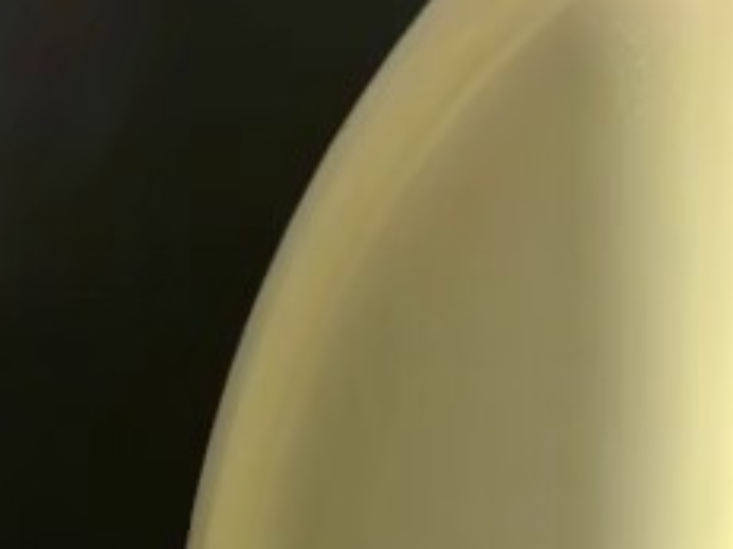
Where along the depth axis is the spot at (268,423), counting from the camera? Tell me briefly. -> 95 mm, roughly.
depth from camera for the spot at (147,52)
Answer in a sentence. -> The spot at (147,52) sits about 95 mm away.
How far is the spot at (261,461) from me, looking through this camera? Tell me briefly. -> 95 mm.
